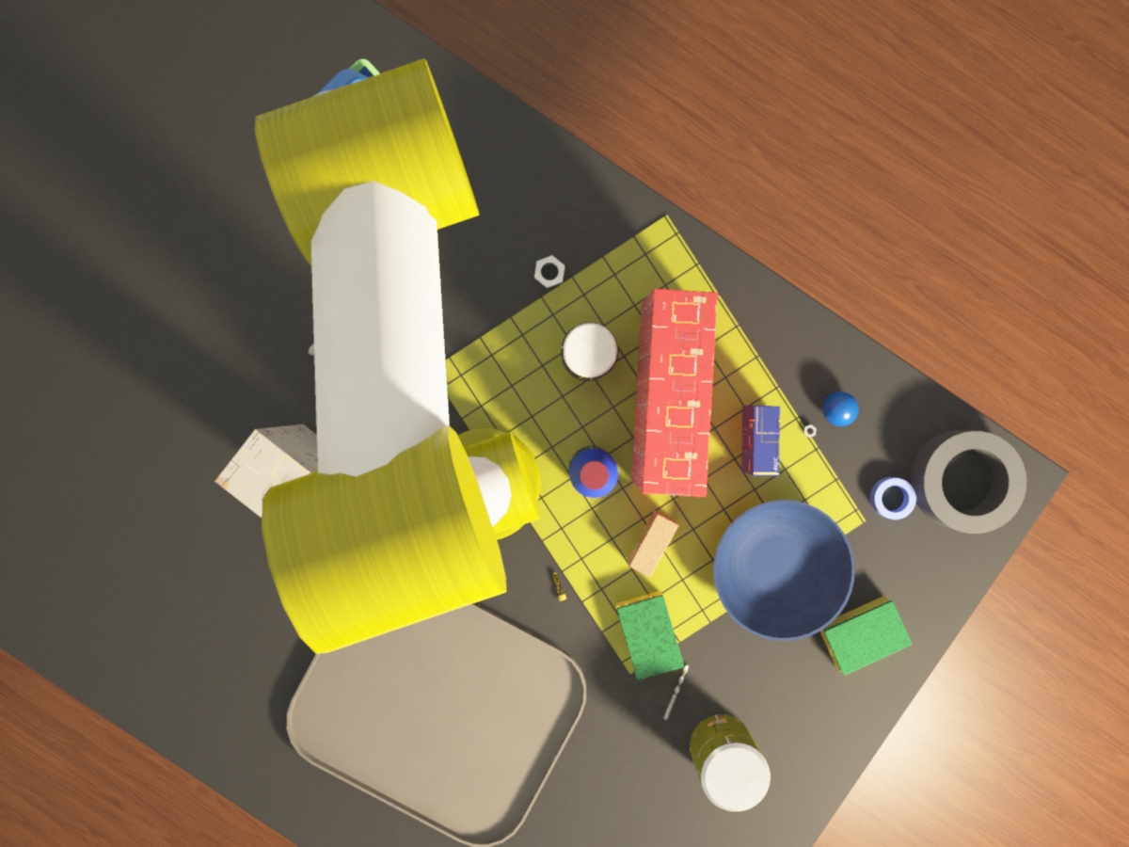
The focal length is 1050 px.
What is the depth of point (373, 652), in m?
1.227
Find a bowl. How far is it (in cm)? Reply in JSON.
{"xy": [784, 570], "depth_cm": 122.1}
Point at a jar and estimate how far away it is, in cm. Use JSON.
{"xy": [589, 351], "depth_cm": 109.1}
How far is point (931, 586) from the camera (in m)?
1.229
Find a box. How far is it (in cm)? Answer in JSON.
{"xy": [674, 392], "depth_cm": 105.0}
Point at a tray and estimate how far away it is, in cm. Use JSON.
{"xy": [443, 719], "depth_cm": 122.9}
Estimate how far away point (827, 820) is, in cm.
123.5
